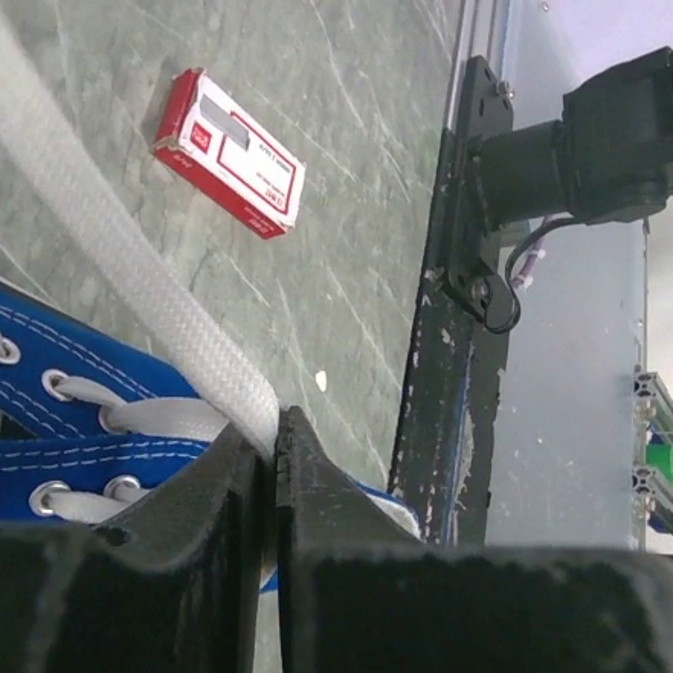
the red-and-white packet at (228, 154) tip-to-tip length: 7 cm
